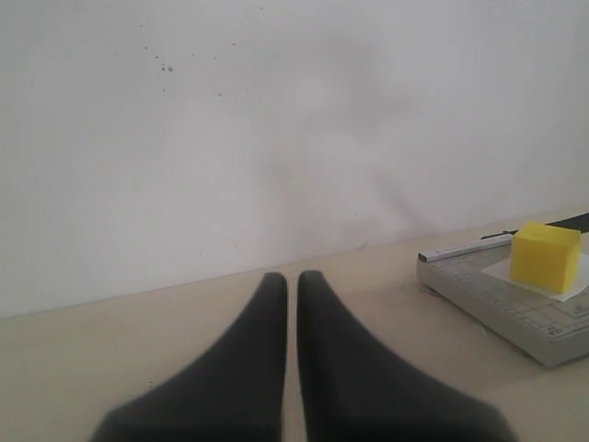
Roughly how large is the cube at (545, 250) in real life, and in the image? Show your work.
True span ≈ 8.4 cm
Edges: (539, 288), (550, 226)
Span in pixels = √((550 - 539)² + (288 - 226)²) = 63 px
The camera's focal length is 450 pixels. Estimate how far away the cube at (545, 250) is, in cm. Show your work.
Distance = focal length · true span / span in pixels = 450 · 8.4 / 63 = 60.0 cm
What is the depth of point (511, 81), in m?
0.783
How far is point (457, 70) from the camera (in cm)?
74.8
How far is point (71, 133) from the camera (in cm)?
62.0
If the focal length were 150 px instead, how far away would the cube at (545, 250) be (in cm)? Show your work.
Distance = focal length · true span / span in pixels = 150 · 8.4 / 63 = 20.0 cm
